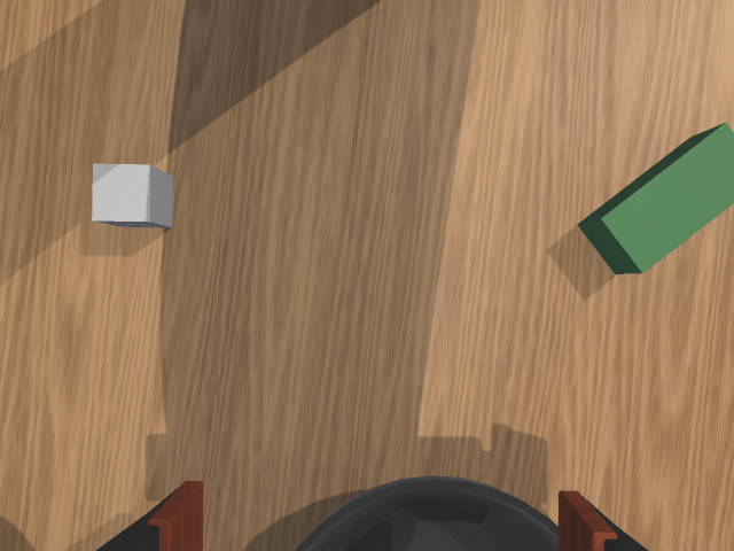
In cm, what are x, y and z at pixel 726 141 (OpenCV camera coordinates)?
(15.0, -5.6, 19.6)

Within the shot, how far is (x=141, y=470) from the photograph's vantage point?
0.701 ft

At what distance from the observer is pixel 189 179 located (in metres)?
0.21

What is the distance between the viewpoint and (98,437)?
0.700ft

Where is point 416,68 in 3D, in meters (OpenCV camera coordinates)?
(0.023, -0.095, 0.216)

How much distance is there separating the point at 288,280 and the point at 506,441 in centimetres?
12.4

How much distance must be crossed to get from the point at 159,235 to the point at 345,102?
0.10m

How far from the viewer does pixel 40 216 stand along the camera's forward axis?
0.21 meters

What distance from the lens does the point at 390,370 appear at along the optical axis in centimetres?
21.5

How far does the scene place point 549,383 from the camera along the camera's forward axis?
8.51 inches

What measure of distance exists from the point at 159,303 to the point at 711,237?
25.6 cm

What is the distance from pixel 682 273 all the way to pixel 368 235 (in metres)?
0.15

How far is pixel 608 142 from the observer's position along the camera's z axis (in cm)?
21.7

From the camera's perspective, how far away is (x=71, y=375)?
213mm
